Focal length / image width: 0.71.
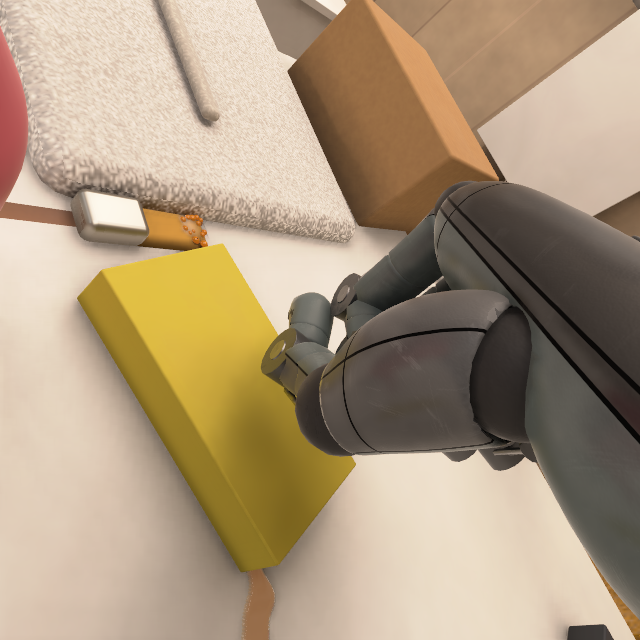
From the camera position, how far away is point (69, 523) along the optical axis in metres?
0.15

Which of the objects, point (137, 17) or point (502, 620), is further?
point (502, 620)

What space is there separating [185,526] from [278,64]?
1.234ft

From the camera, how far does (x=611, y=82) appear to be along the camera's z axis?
1.33 m

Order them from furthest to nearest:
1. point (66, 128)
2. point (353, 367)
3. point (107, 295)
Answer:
point (66, 128) > point (107, 295) > point (353, 367)

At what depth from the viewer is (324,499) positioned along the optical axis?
203 millimetres

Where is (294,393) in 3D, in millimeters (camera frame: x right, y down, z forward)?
(-8, 24, 153)

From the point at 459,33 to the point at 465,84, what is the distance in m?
0.18

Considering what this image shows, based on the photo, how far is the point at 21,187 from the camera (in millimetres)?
190

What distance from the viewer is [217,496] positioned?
178 mm

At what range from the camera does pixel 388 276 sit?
15.8 centimetres

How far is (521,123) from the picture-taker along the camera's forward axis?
1472mm

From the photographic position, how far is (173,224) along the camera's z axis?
0.24 m

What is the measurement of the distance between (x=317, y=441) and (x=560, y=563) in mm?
392

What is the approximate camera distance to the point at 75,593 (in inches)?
5.60

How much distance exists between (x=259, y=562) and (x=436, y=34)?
6.540 ft

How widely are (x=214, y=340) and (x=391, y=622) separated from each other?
16.8cm

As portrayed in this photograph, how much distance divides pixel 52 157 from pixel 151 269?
2.56 inches

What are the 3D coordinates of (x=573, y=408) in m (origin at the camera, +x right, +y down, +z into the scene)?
(0.037, 0.013, 0.067)

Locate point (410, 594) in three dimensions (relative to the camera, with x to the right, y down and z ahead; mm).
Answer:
(49, 149, 249)

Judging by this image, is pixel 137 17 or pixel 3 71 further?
pixel 137 17

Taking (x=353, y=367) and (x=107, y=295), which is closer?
(x=353, y=367)

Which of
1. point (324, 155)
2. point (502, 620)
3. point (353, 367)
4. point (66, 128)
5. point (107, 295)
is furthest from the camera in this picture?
point (324, 155)
